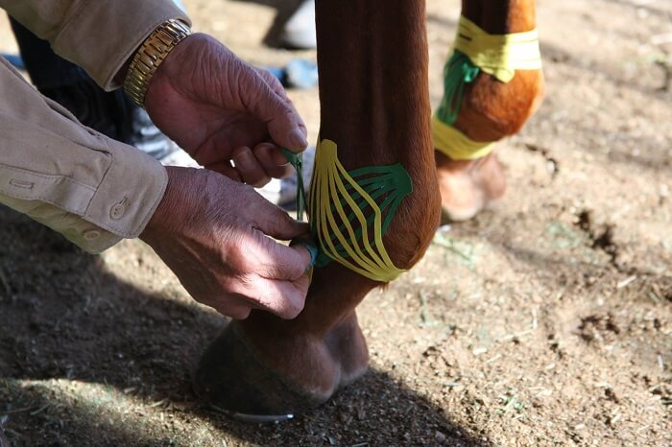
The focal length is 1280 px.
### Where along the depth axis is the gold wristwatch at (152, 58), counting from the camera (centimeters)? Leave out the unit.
89.7

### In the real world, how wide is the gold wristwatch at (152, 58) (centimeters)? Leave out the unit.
1.8

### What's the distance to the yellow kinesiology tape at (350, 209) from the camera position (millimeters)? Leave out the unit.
833

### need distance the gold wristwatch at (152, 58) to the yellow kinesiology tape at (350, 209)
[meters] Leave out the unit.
0.186

